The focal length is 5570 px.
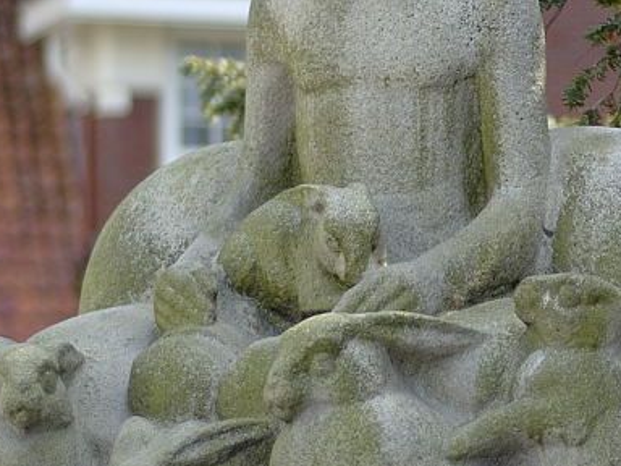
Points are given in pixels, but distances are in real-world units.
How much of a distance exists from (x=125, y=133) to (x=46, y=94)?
6.85ft

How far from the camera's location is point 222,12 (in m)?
38.7

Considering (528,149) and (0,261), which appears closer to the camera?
(528,149)

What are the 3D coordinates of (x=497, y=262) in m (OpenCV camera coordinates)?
(0.37, 0.06, 11.17)

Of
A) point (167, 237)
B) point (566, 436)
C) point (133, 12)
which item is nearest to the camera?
point (566, 436)

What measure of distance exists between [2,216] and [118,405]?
29584 mm

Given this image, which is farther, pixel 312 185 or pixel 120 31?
pixel 120 31

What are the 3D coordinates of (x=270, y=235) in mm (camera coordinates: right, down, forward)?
(-82, 5, 11490)

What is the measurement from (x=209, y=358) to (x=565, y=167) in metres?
1.01

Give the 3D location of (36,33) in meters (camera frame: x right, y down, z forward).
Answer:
(-2.00, -1.46, 40.75)

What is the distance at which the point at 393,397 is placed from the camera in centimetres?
1041

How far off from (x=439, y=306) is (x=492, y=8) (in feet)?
2.36

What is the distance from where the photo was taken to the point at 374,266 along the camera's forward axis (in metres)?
11.3

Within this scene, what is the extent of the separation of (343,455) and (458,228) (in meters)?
1.48

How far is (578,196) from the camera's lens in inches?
453

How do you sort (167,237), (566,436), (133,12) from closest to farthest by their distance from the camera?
(566,436), (167,237), (133,12)

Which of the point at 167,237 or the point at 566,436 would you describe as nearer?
the point at 566,436

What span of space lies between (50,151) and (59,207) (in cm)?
64

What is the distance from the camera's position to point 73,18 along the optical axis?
38.9 m

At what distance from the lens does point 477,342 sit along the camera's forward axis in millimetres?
10737

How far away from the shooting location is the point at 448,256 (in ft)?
36.6

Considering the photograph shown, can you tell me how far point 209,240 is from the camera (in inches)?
472

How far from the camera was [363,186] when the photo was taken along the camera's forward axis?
37.7 ft
